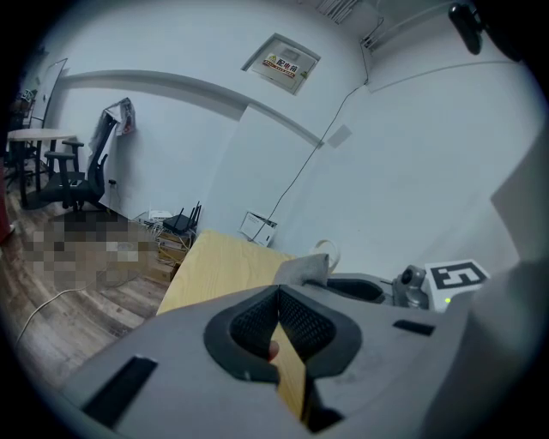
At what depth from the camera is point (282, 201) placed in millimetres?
1070

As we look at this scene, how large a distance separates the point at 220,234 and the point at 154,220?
749 millimetres

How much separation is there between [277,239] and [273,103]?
1.090m

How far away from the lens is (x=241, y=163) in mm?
898

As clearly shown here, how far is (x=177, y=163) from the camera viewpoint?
84.8cm

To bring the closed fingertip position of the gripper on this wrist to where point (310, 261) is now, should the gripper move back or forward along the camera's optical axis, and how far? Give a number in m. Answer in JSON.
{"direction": "forward", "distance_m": 0.028}

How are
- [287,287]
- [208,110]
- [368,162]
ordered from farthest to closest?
[208,110], [368,162], [287,287]

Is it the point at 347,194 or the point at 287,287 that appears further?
the point at 347,194

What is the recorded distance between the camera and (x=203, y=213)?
3.206 feet

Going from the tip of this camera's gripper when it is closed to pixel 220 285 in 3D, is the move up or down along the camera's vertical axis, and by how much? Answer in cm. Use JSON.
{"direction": "down", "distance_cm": 9.7}

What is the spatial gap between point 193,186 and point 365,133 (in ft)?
4.340

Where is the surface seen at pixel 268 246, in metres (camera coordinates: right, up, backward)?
(-0.072, -0.243, -1.168)

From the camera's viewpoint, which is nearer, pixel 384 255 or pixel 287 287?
pixel 287 287

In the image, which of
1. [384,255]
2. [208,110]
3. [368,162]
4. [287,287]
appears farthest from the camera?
[208,110]

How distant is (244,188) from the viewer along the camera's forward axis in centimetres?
97.1

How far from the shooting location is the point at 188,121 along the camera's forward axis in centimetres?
75.4

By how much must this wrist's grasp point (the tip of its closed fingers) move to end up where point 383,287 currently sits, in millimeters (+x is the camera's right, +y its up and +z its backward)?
(119, -26, -6)

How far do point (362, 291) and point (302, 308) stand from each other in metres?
0.111

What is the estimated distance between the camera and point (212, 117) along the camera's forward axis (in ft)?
2.586

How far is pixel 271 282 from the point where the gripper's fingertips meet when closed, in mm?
276

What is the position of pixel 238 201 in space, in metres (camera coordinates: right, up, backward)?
(-0.295, 0.145, -1.003)

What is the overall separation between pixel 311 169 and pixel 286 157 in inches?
9.30

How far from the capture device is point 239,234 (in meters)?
1.107

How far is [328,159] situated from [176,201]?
1.321 meters

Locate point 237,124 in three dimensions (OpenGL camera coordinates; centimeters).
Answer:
(-30.2, 74.5, -85.3)

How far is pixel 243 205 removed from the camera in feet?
3.350

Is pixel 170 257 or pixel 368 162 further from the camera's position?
pixel 170 257
